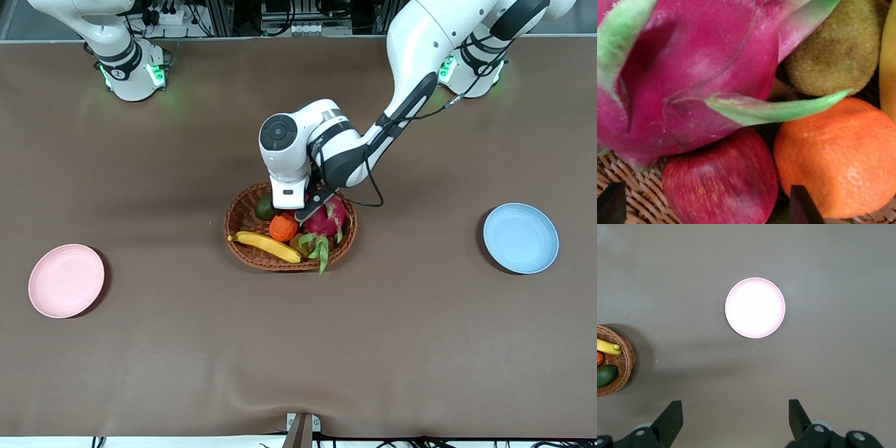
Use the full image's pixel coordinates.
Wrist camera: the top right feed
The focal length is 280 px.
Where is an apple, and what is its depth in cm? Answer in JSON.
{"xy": [722, 184], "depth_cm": 14.8}
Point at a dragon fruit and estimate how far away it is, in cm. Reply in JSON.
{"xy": [674, 57], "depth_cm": 10.6}
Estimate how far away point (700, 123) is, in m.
0.12
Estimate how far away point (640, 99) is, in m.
0.11
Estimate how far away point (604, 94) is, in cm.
10.9
